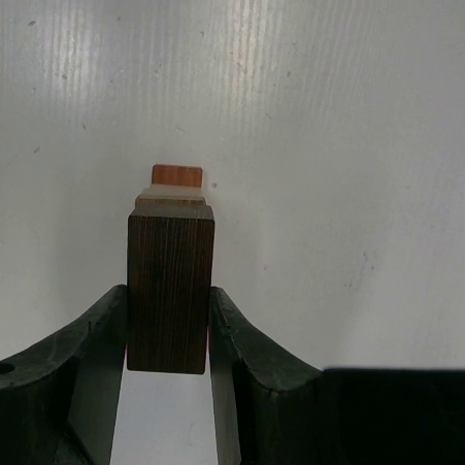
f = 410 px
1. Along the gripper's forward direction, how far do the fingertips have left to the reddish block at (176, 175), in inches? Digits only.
4.2
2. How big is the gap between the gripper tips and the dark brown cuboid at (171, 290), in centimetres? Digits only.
0.4
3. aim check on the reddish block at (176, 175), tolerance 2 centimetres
Nope
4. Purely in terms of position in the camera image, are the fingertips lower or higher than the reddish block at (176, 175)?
Lower
